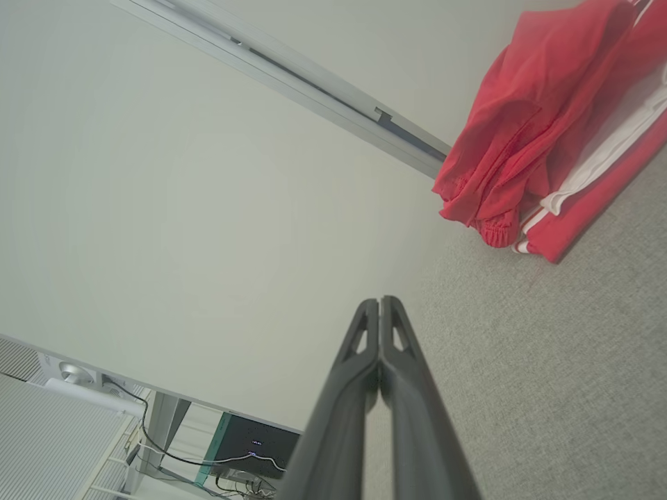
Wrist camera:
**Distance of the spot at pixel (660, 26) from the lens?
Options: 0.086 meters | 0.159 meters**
0.159 meters

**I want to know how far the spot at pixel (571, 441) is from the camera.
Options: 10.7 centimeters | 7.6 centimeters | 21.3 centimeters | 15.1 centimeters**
15.1 centimeters

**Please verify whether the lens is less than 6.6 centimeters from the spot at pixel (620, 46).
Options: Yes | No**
No

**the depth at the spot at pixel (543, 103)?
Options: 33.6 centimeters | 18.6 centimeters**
18.6 centimeters

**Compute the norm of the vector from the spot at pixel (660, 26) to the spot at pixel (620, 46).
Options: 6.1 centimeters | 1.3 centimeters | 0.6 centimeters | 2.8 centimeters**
2.8 centimeters

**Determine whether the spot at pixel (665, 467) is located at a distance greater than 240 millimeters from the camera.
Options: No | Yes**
No

